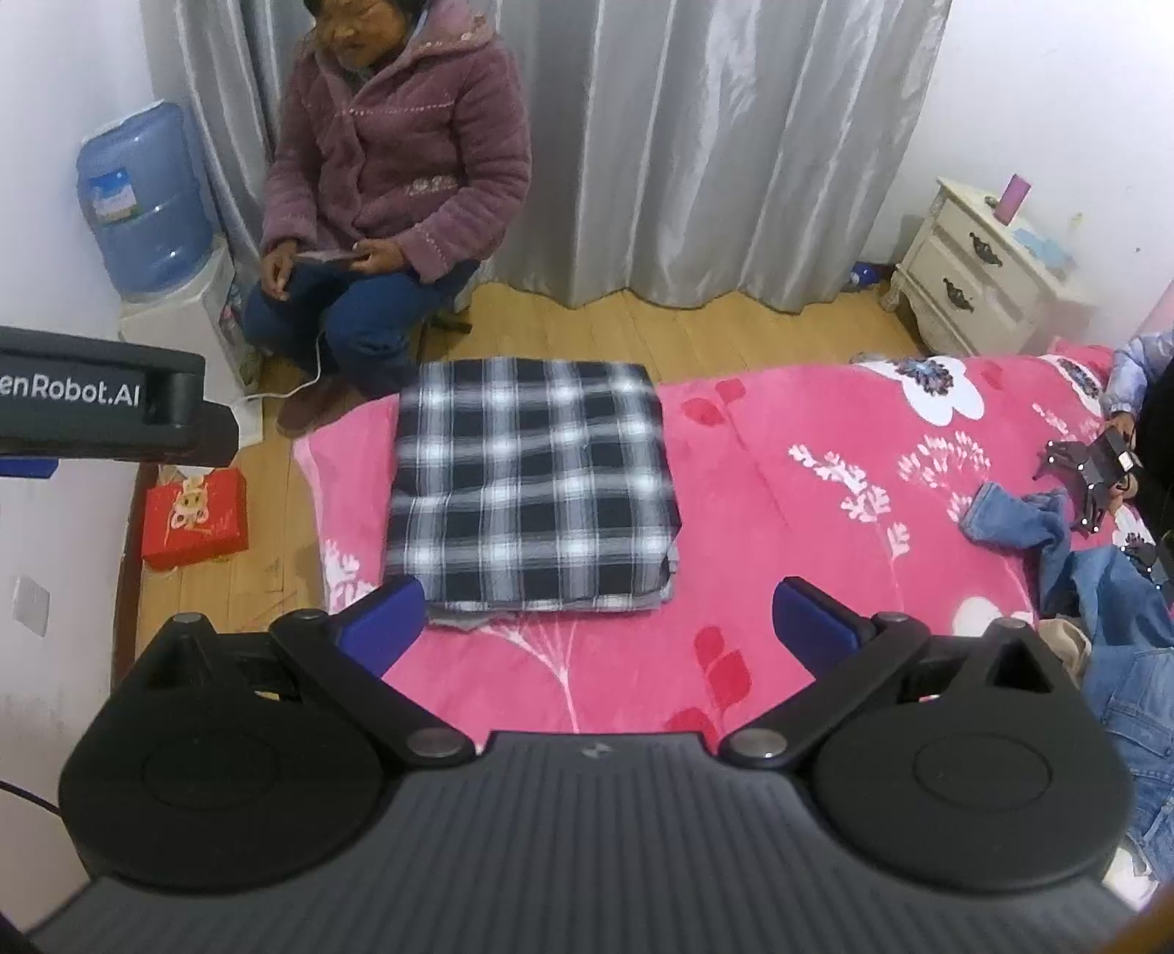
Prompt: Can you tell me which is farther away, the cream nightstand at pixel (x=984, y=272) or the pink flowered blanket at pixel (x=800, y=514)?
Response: My answer is the cream nightstand.

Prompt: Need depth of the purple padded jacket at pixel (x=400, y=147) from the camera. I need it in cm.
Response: 75.0 centimetres.

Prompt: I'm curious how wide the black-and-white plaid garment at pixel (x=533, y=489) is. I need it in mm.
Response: Probably around 252 millimetres.

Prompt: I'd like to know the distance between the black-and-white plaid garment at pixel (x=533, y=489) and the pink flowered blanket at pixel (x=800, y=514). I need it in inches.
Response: Looks like 12.1 inches.

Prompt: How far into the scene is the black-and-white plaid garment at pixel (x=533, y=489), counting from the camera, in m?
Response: The depth is 0.470 metres.

